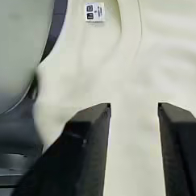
The camera is separated from the spot at (102, 164) by 8.6 cm.
Looking through the camera, the small white label at (94, 12) is about 20.9 cm away.
The offset in depth of the spot at (139, 94) relative to the spot at (188, 114) is 9.7 cm.
From the look of it, the spot at (79, 145) is 7.0 cm from the camera.
